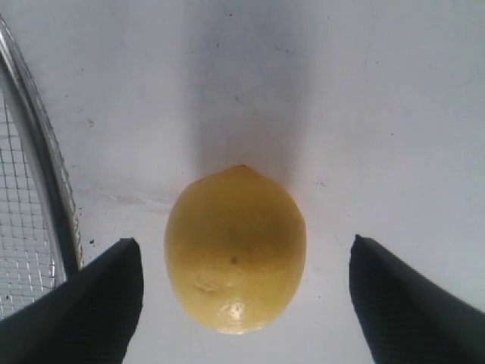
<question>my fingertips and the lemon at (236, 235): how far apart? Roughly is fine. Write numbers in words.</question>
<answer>one centimetre</answer>
